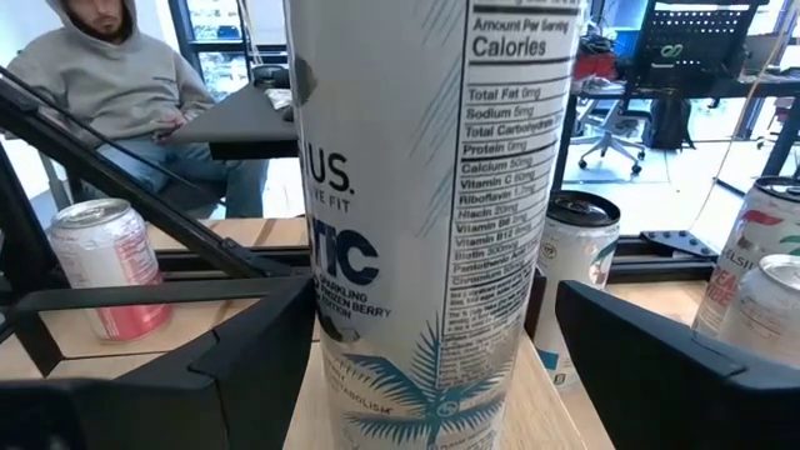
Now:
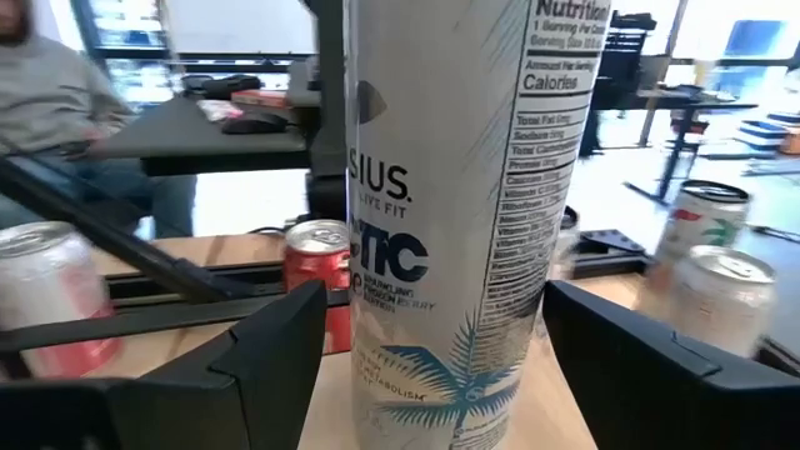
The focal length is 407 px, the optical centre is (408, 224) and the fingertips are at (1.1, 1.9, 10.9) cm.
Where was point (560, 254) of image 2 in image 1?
[594, 254]
